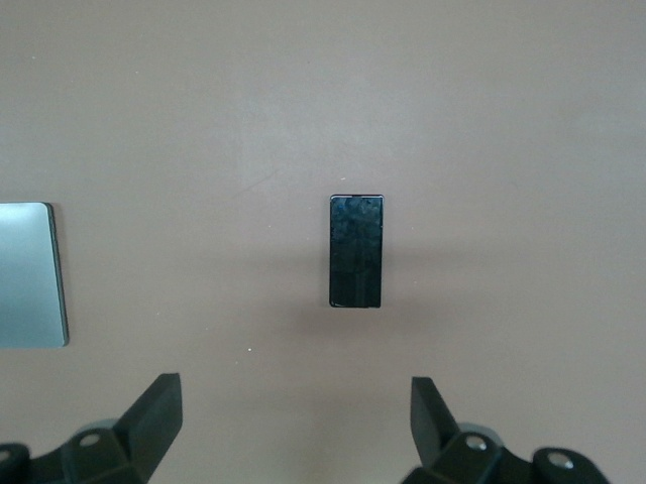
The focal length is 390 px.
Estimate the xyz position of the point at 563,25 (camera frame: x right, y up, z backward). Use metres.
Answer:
(0.305, 0.279, -0.495)

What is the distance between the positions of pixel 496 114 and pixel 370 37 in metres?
0.192

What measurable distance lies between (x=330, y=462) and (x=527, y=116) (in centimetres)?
56.9

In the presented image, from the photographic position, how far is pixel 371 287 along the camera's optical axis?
540mm

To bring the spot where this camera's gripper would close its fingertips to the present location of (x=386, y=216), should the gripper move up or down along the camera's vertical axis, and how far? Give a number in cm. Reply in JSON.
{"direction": "up", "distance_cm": 9.7}

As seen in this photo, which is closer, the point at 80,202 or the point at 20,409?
the point at 80,202

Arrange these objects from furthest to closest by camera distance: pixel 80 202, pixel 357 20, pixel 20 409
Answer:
pixel 20 409 → pixel 80 202 → pixel 357 20

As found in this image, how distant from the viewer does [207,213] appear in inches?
21.28

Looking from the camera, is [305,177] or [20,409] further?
[20,409]

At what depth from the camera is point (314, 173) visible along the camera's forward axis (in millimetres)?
530

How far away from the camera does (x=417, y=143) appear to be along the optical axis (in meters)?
0.521

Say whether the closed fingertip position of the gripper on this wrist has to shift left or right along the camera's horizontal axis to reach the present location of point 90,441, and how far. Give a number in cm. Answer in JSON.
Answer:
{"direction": "left", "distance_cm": 5.3}

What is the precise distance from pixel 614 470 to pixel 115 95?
35.22 inches

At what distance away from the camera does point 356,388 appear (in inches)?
22.49

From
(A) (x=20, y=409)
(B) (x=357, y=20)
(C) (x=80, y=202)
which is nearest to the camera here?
(B) (x=357, y=20)

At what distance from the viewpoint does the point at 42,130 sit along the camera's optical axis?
20.91 inches

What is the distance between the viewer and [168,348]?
570mm

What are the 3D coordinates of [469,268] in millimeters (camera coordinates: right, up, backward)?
(201, -35, -543)

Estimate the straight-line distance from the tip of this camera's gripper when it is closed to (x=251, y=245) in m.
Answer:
0.397

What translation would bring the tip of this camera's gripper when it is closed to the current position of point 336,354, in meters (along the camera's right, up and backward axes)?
(0.027, -0.101, -0.401)

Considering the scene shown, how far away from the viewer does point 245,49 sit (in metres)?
0.509

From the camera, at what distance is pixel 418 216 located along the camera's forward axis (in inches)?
21.04

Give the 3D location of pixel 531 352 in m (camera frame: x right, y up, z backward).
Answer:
(0.295, -0.156, -0.557)

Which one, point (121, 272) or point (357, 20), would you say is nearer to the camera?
point (357, 20)

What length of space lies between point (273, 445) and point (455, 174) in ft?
1.563

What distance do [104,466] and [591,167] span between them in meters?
0.611

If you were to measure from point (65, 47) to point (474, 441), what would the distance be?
646 millimetres
